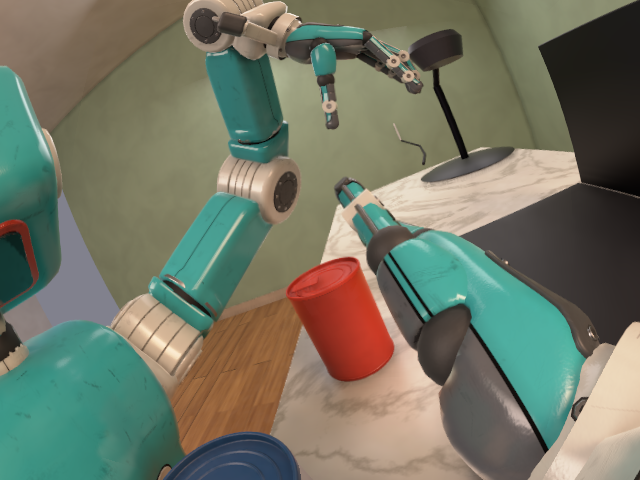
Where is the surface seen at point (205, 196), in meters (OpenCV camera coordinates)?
(-0.982, -0.373, 2.624)

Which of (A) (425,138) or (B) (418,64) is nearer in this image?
(B) (418,64)

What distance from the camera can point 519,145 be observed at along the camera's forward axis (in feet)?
7.289

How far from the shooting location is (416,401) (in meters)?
0.204

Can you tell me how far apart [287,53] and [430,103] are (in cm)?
235.0

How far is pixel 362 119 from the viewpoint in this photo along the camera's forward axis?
2.324 metres

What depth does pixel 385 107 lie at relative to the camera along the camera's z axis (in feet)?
7.474

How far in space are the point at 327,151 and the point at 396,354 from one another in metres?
2.293

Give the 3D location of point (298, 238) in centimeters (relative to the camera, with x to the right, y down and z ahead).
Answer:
(-17.7, -1.2, 264.2)

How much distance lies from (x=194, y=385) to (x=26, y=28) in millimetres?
2706

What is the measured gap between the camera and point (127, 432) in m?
0.152

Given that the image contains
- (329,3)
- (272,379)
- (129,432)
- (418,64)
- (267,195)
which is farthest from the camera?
(329,3)

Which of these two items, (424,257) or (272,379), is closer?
(424,257)

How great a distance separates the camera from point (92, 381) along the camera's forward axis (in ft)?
0.494

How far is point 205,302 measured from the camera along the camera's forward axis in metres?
0.299

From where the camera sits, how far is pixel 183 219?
8.875 ft

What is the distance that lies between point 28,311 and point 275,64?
480.5cm

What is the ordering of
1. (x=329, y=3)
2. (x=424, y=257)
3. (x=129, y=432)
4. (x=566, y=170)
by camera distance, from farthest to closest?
1. (x=329, y=3)
2. (x=566, y=170)
3. (x=129, y=432)
4. (x=424, y=257)

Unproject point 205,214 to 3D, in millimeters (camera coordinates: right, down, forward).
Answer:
(-125, -28, 335)

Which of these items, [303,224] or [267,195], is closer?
[267,195]

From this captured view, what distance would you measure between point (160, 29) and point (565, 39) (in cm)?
305.7

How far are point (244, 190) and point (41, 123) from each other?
362.9 cm

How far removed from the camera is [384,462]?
0.165 meters
